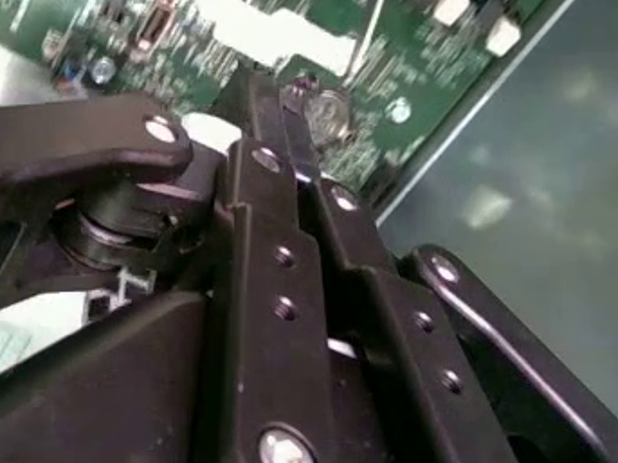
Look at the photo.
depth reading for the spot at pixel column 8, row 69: 23 cm
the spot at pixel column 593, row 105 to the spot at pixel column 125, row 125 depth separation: 10 cm
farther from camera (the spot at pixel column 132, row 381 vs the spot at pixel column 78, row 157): the spot at pixel column 78, row 157
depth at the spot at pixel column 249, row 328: 8 cm
